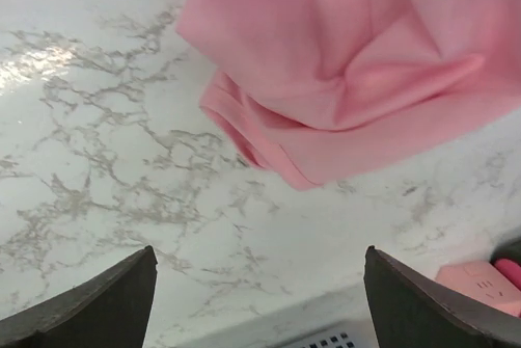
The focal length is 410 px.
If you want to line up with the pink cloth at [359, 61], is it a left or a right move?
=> right
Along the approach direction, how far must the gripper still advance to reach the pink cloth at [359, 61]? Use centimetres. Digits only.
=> 13.8
